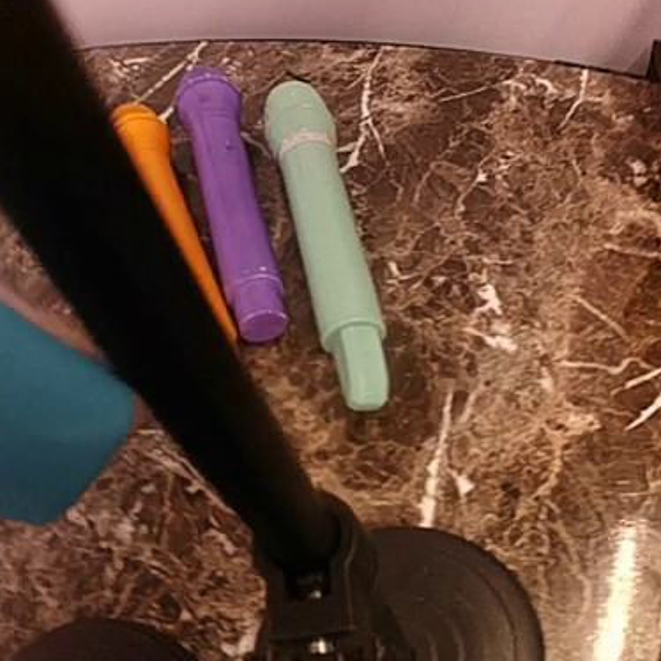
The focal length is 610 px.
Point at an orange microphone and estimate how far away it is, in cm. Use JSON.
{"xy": [151, 138], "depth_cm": 37.3}
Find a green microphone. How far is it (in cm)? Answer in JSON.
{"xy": [299, 121], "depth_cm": 35.5}
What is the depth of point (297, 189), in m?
0.331
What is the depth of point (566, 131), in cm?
37.4
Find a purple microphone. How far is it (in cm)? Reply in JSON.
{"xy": [209, 103], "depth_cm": 38.3}
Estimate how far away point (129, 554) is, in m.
0.262
